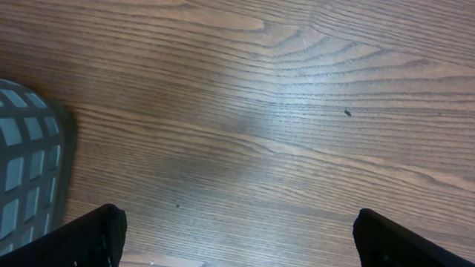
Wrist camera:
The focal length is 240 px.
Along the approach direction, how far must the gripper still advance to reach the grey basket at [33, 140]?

9.0 centimeters

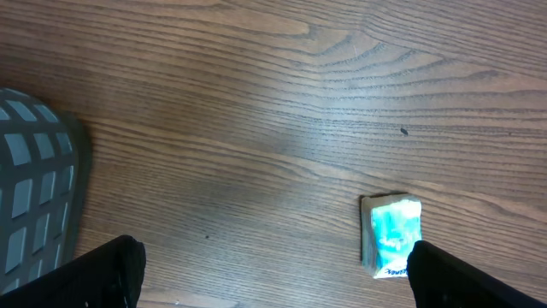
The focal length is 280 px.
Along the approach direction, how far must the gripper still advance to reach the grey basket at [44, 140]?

9.9 centimeters

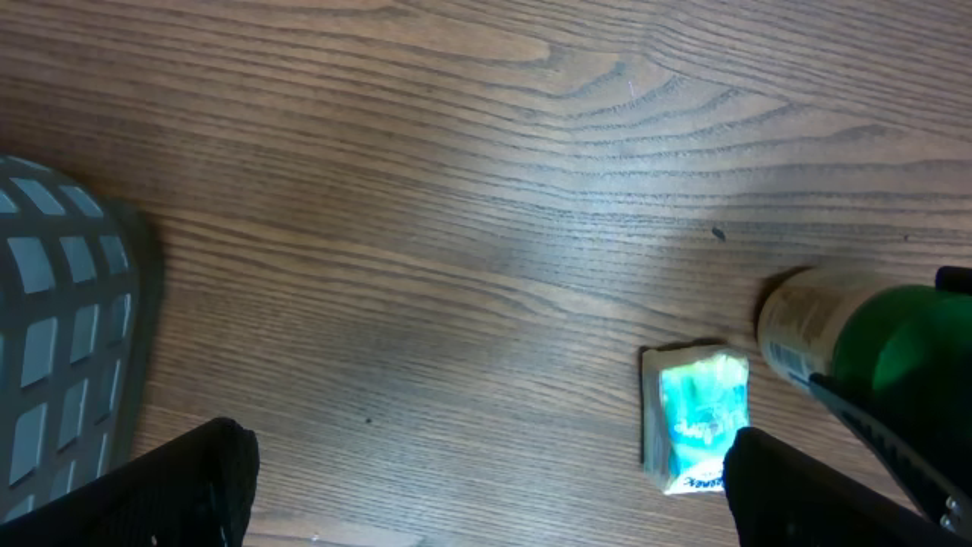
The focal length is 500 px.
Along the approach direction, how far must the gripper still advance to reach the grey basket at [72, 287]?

8.6 centimeters

